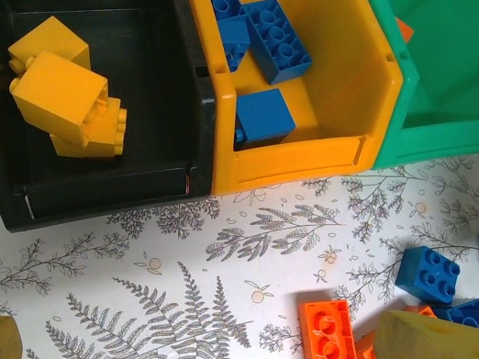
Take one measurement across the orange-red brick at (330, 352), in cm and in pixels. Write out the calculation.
True span: about 3.4 cm
Edges: (305, 357), (355, 349)
Span in pixels = sqrt((355 - 305)^2 + (357 - 349)^2) = 51 px
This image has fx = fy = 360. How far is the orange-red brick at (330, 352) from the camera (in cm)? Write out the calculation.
Distance from the camera = focal length * true span / span in pixels = 360 * 3.4 / 51 = 24.0 cm
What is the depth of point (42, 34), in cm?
22.6
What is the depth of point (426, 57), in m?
0.317
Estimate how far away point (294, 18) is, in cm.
29.4
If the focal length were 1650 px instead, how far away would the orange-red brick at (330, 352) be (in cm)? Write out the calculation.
Distance from the camera = focal length * true span / span in pixels = 1650 * 3.4 / 51 = 110.0 cm
